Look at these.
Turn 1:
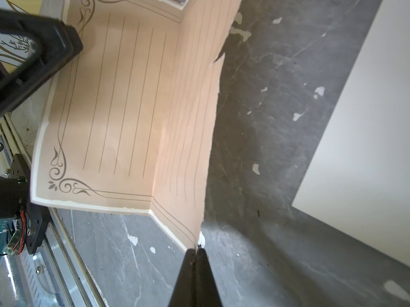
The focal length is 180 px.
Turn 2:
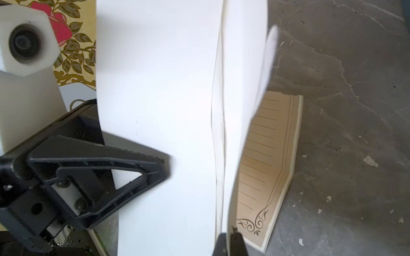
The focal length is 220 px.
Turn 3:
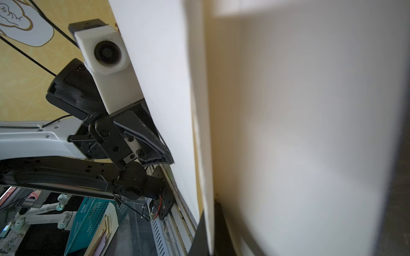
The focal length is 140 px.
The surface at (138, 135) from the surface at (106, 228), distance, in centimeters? around 74.5 centimetres
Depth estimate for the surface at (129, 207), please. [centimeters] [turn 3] around 60.1 centimetres
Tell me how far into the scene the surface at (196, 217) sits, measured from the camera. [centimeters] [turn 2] around 15.4 centimetres
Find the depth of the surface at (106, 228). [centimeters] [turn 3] around 64.1 centimetres
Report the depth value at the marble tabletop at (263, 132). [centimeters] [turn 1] around 12.5 centimetres
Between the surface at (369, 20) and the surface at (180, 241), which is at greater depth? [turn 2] the surface at (369, 20)
